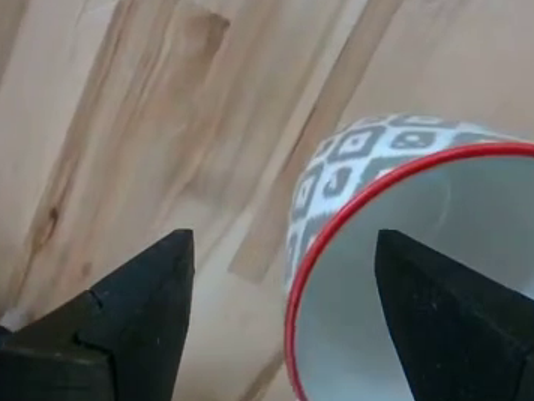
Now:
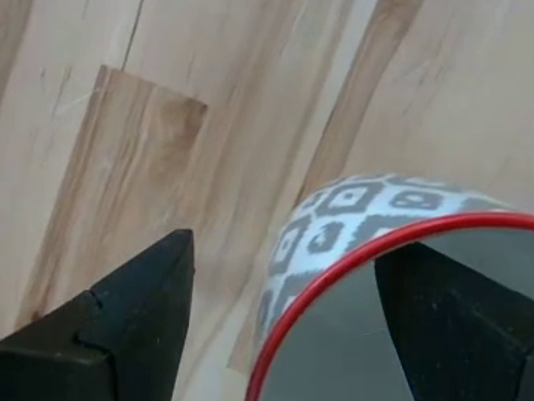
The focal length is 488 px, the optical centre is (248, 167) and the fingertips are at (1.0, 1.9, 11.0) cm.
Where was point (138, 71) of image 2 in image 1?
out of view
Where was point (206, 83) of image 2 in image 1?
out of view
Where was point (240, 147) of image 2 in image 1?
[258, 65]
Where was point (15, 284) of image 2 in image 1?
[35, 186]
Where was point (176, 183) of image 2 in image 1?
[194, 96]
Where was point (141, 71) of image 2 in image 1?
out of view
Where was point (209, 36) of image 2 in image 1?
out of view
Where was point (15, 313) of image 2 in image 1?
[33, 210]
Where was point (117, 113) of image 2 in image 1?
[142, 23]
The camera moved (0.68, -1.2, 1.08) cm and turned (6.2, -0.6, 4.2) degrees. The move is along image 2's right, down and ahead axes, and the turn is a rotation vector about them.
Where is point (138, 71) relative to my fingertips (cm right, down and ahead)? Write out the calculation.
Same point in image 1: out of view, so can't triangulate
Depth ≈ 18.3 cm
Right of the camera = (x - centre x) * depth / focal length = (138 - 248) * 18.3 / 488 = -4.1 cm
Down from the camera = (y - centre y) * depth / focal length = (71 - 167) * 18.3 / 488 = -3.6 cm
From the fingertips = (right, down, depth) - fingertips = (-4.1, -3.6, 18.3) - (1.0, 1.9, 11.0) = (-5.1, -5.5, 7.3) cm
Between the fingers? no
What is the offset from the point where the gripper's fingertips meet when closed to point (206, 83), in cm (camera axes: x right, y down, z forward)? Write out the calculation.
Same point in image 1: out of view, so can't triangulate
Depth ≈ 18.2 cm
Right of the camera = (x - centre x) * depth / focal length = (206 - 248) * 18.2 / 488 = -1.6 cm
Down from the camera = (y - centre y) * depth / focal length = (83 - 167) * 18.2 / 488 = -3.1 cm
From the fingertips = (right, down, depth) - fingertips = (-1.6, -3.1, 18.2) - (1.0, 1.9, 11.0) = (-2.6, -5.0, 7.2) cm
Between the fingers? no
